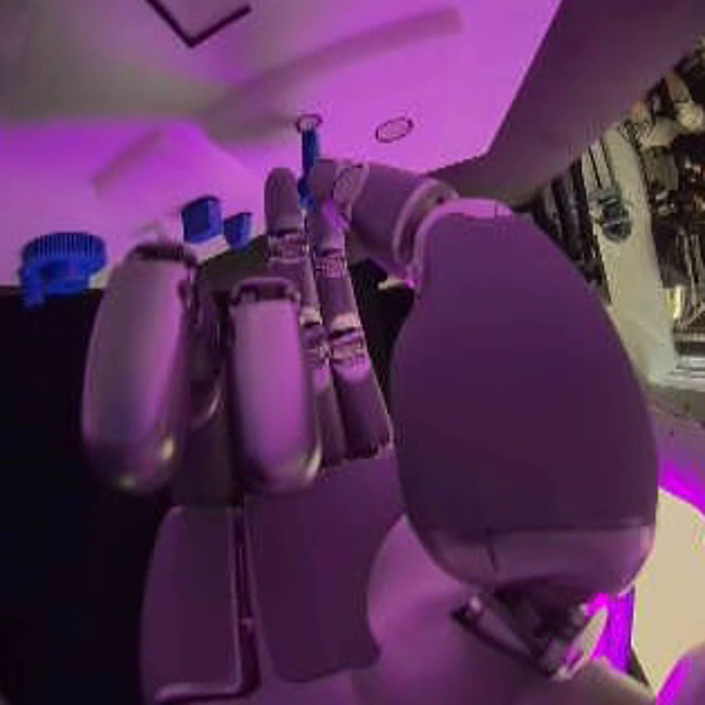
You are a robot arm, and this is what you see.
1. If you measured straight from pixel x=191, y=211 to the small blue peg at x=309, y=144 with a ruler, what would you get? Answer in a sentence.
It's about 85 mm.
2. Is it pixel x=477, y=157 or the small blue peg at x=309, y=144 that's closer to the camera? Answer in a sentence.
That's the small blue peg at x=309, y=144.
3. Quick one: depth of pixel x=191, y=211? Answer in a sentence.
Its depth is about 159 mm.
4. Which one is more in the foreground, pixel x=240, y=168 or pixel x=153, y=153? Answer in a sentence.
Pixel x=153, y=153 is in front.
